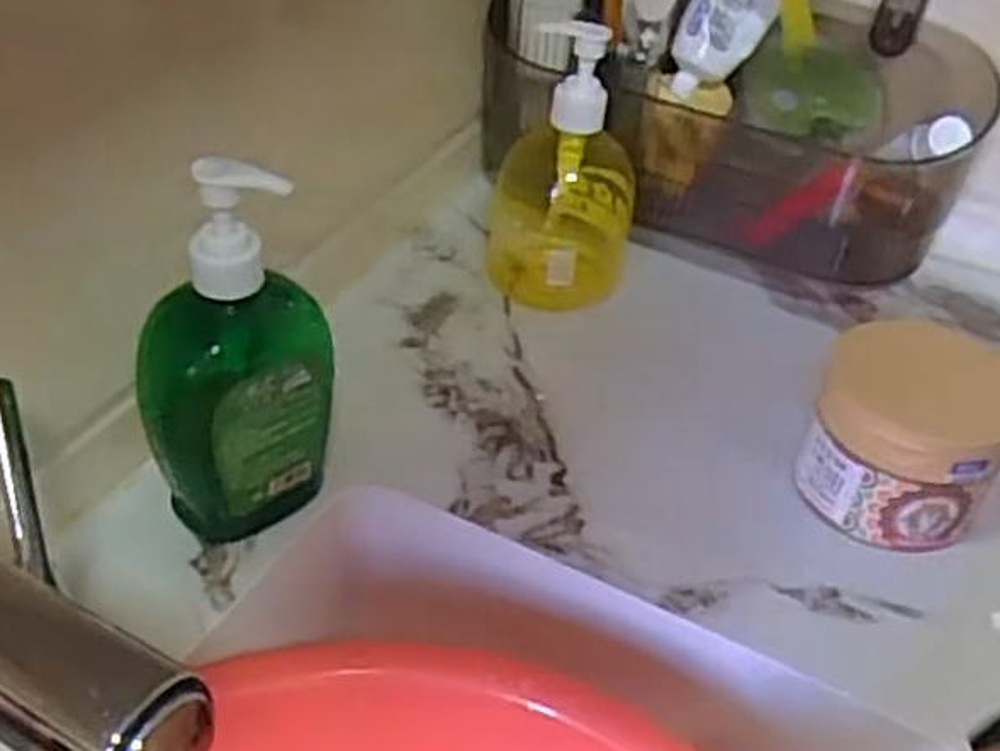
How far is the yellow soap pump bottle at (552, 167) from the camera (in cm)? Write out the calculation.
Endpoints: (599, 23), (541, 311)
Actual size ≈ 18.0 cm
Size in the image = √((599 − 541)² + (311 − 23)²) = 294 px
Focal length ≈ 1110 px
Depth = focal length × actual size ÷ size in the image = 1110 × 18.0 ÷ 294 = 68.0 cm
